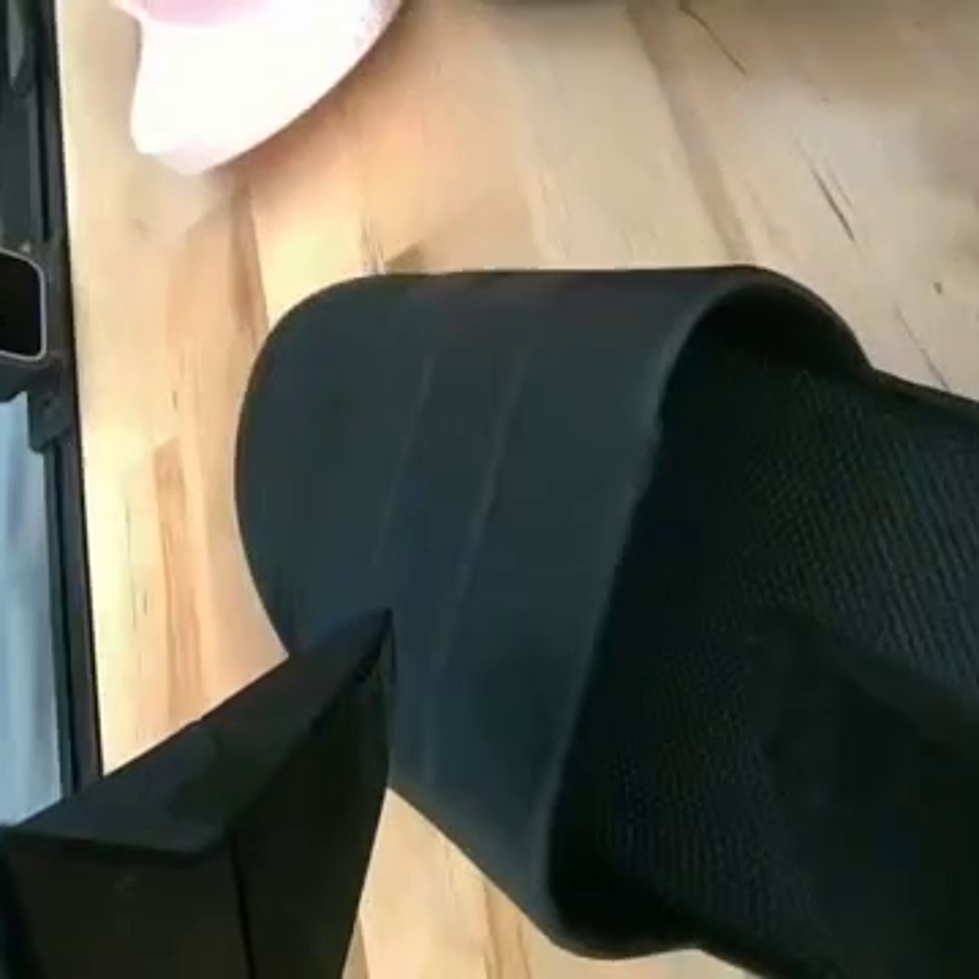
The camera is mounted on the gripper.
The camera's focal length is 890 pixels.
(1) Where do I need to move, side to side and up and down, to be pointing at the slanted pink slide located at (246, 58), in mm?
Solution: left: 83mm, then up: 83mm
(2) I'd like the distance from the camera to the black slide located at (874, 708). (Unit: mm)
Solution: 76mm
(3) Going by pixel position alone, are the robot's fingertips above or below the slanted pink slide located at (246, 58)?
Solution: below
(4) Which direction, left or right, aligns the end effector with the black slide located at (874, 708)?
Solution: right
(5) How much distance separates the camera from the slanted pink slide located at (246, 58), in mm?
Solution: 247mm
